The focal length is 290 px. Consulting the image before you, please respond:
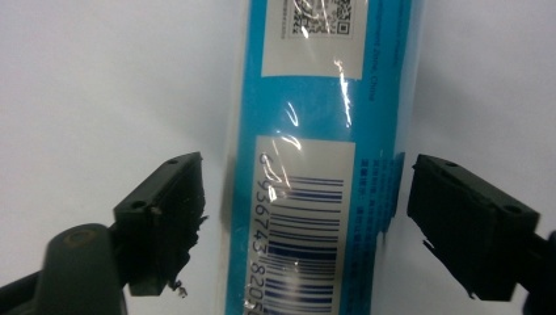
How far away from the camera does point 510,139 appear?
0.13 meters

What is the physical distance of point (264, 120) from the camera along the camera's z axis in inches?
2.96

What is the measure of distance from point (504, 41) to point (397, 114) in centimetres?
9.2

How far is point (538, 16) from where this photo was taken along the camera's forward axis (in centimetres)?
12.3

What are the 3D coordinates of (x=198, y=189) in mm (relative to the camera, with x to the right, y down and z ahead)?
(-26, 11, 94)

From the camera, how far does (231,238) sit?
81 millimetres

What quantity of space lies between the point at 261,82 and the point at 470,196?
59 mm

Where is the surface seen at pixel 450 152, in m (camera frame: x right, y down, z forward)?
(0.079, -0.002, 0.129)

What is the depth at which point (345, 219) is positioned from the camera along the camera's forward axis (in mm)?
73

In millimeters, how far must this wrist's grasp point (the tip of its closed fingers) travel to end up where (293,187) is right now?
40

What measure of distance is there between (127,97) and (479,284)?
0.488 ft

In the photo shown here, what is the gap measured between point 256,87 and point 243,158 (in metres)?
0.02

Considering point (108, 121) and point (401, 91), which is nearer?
point (401, 91)

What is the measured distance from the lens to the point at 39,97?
137mm

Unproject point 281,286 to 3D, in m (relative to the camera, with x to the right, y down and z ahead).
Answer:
(0.001, 0.034, 0.075)

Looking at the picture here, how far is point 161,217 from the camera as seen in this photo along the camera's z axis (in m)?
0.07

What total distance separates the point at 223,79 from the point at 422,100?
9.1 centimetres

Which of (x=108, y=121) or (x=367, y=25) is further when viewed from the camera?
(x=108, y=121)

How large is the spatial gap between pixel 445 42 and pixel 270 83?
97 mm

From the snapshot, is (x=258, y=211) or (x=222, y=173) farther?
(x=222, y=173)

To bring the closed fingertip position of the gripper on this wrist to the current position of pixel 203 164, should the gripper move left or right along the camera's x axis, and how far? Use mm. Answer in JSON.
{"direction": "left", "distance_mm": 44}

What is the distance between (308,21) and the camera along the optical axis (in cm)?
7.3

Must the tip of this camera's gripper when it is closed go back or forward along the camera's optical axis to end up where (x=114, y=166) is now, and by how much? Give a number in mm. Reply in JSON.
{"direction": "forward", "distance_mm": 25}

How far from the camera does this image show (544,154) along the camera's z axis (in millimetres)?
127

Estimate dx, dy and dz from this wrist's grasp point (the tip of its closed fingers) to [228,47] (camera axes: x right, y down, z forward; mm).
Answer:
(-31, -57, 18)
